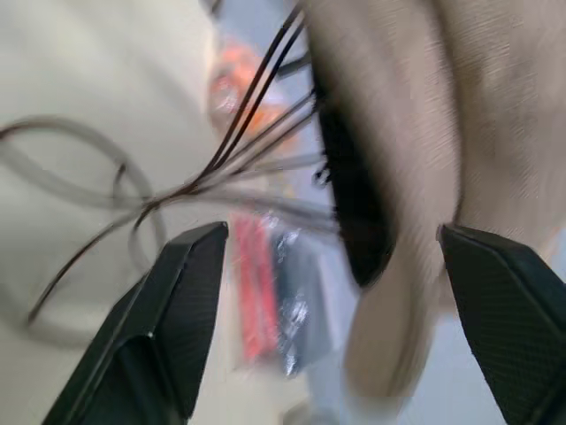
> camera to the spot at pixel column 30, row 314 distance pls
Measure in m.
0.199
> Where along the depth axis is the spot at pixel column 563, row 285, counting from the camera? Measure in m.
0.068
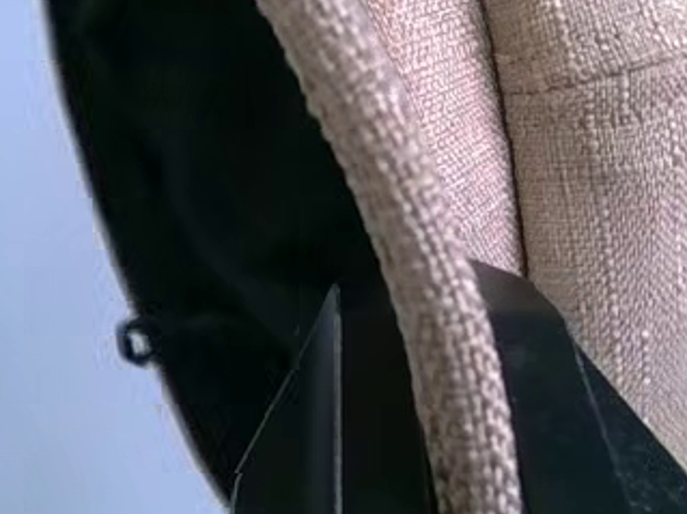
> camera to the spot at pixel column 539, row 84 distance pls
Measure in m.
0.096
> Where along the depth axis is the spot at pixel column 453, row 13, counting from the camera? Measure in m.
0.095
